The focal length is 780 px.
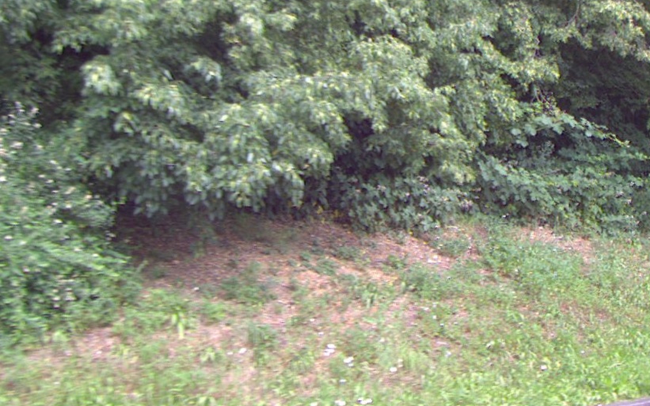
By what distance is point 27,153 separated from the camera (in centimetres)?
611

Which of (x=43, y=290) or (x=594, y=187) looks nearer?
(x=43, y=290)

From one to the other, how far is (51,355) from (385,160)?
4048 millimetres

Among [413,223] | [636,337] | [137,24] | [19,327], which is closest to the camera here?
[19,327]

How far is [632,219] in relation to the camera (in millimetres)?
12824

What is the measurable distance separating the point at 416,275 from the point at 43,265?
3569 mm

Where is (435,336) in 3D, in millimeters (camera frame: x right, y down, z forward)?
(965, 1133, 6835)

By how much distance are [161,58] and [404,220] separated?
4113 mm

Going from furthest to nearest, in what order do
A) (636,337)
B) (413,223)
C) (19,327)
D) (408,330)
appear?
(413,223), (636,337), (408,330), (19,327)

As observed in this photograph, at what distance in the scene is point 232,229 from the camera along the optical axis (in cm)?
804

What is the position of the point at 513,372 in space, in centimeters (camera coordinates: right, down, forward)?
(154, 134, 640)

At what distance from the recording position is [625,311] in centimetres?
858

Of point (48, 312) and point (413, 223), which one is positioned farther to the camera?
point (413, 223)

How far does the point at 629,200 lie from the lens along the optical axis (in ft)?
41.6

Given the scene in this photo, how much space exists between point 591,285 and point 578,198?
288 cm

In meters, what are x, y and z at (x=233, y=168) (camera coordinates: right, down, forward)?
(-0.69, -0.25, 5.86)

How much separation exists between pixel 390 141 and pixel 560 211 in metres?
4.12

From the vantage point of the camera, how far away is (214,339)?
5.86 meters

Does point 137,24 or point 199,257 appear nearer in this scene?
point 137,24

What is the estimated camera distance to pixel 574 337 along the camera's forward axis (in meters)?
7.61

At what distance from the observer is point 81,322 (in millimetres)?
5686

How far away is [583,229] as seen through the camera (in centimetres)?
1132

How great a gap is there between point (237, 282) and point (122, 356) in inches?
72.4
